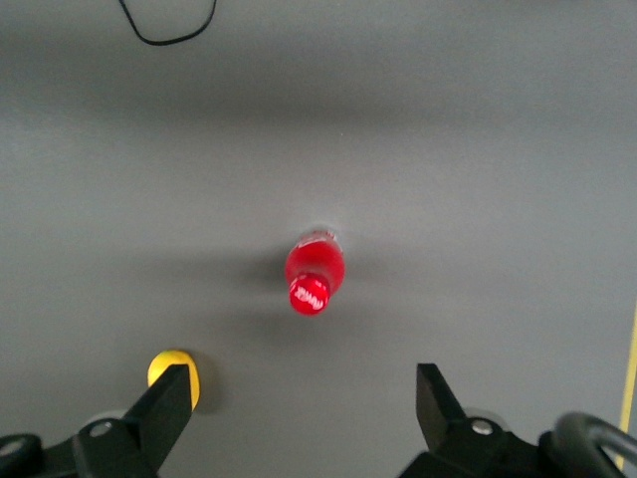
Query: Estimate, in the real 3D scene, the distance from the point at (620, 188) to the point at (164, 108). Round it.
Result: 0.51 m
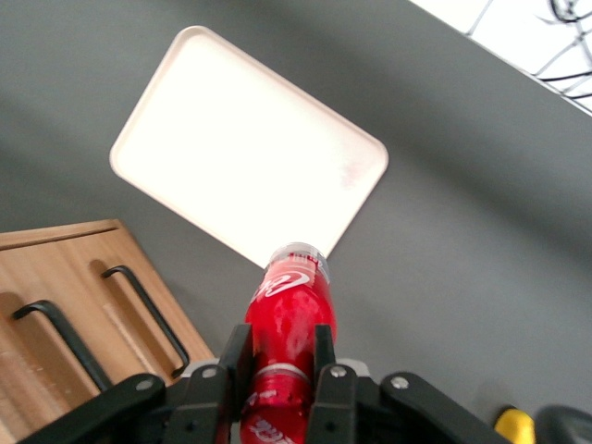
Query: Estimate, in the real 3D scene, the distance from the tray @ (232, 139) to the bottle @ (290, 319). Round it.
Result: 0.45 m
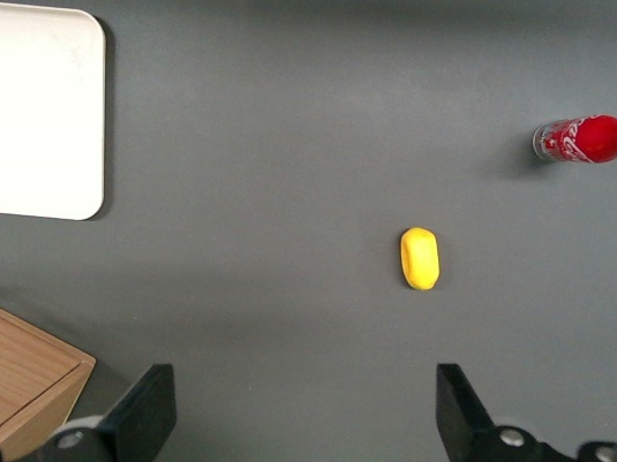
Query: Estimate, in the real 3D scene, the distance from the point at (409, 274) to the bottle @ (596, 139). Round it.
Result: 0.26 m
